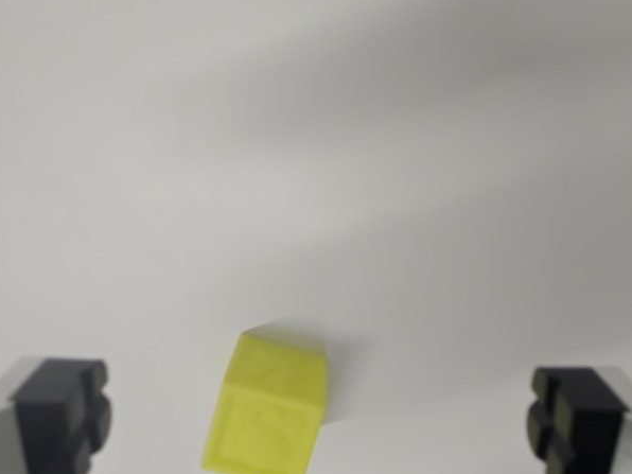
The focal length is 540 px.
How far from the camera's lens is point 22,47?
284 mm

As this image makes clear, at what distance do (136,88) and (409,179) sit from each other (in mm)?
154

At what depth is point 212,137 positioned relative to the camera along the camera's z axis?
0.959 feet

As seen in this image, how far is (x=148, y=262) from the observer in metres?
0.314

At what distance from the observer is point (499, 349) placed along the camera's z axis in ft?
1.052

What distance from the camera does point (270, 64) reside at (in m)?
0.280

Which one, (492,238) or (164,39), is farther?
(492,238)

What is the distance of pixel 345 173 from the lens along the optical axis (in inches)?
11.60

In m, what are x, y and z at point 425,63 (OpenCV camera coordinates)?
(0.057, -0.090, 0.277)

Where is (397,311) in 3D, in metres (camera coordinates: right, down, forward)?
(0.048, 0.044, 0.316)

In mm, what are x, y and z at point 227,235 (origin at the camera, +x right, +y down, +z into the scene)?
(-51, -1, 308)

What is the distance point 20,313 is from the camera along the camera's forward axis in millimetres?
327

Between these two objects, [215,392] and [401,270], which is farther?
[215,392]

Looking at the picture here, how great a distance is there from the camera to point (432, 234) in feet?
0.992

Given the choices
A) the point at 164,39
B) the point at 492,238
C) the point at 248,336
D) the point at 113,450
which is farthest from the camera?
the point at 113,450

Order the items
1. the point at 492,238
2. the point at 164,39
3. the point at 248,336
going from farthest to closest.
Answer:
the point at 248,336
the point at 492,238
the point at 164,39

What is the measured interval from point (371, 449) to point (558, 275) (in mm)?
158

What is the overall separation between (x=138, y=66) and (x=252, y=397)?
18.1 cm

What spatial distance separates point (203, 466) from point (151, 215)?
137 millimetres

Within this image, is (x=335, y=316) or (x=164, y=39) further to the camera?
(x=335, y=316)

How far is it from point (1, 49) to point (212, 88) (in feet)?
0.365

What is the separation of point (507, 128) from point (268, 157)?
12.9cm

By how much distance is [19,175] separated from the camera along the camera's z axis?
303 millimetres
